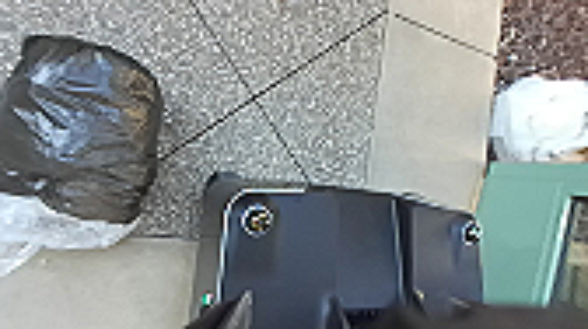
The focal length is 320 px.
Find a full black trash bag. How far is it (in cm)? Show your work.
Position in the image: (82, 127)
Edge pixels: (57, 212), (103, 46)
Span in the image = √((103 − 57)² + (212 − 46)²) = 172 px
True span ≈ 31.8 cm
Distance = focal length × true span ÷ span in the image = 320 × 31.8 ÷ 172 = 59.2 cm
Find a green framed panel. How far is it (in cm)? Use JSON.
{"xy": [526, 229], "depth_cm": 106.0}
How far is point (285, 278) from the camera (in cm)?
60.0
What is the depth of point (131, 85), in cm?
60.1
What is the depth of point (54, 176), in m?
0.565
